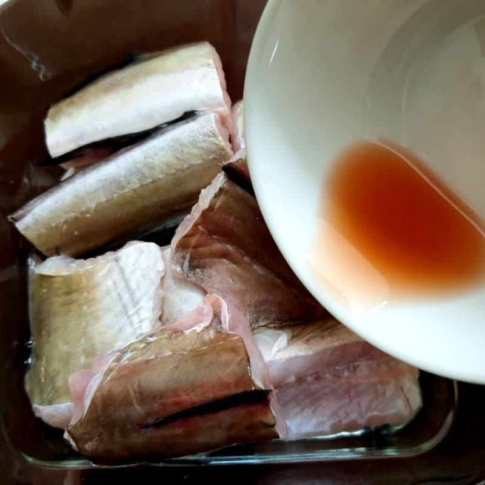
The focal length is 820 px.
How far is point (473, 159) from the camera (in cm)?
30.9
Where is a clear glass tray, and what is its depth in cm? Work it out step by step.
Position in the image: (285, 451)
Endpoints: (25, 458), (449, 427)
Size in pixels = sqrt((449 - 25)^2 + (458 - 427)^2) = 425 px
Real size ≈ 18.3 cm
Distance = focal length * real size / size in pixels = 820 * 18.3 / 425 = 35.3 cm
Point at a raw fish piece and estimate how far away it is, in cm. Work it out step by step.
Position in the image: (127, 190)
Endpoints: (28, 239), (227, 139)
Size in pixels = sqrt((227 - 28)^2 + (239 - 139)^2) = 223 px
Real size ≈ 9.2 cm
Distance = focal length * real size / size in pixels = 820 * 9.2 / 223 = 33.8 cm
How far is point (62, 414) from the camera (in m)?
0.335
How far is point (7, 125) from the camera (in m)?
0.356
